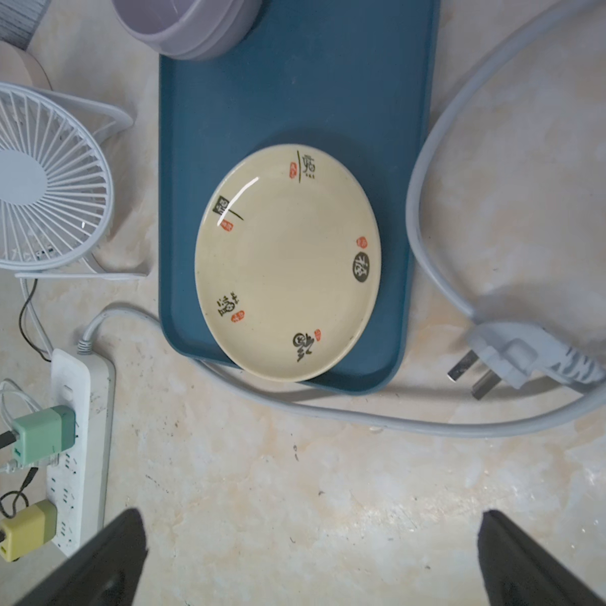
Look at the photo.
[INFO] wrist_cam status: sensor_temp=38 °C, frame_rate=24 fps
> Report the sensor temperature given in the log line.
The sensor temperature is 38 °C.
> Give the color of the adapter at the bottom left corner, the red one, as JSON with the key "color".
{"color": "yellow", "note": "the adapter at the bottom left corner is yellow, not red"}
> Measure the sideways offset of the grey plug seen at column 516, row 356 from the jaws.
right 9.5 cm
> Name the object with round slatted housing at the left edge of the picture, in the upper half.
It is a small white fan.
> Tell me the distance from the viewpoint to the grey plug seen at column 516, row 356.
16.0 cm
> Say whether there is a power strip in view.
Yes, there is.
